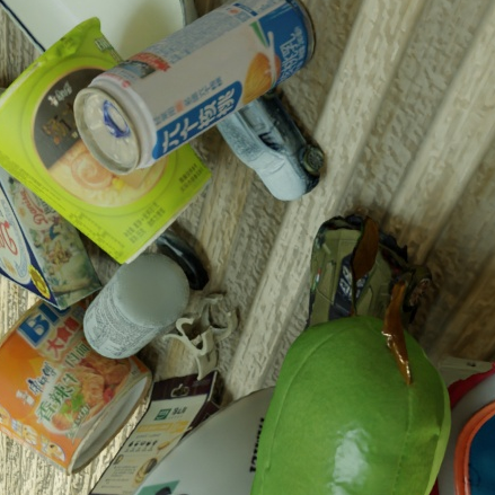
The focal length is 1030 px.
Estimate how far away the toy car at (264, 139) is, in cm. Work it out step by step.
Edge pixels: (245, 106), (306, 194)
True size ≈ 6.5 cm
Apparent size = √((306 − 245)² + (194 − 106)²) = 107 px
Distance = focal length × true size / apparent size = 1030 × 6.5 / 107 = 62.6 cm
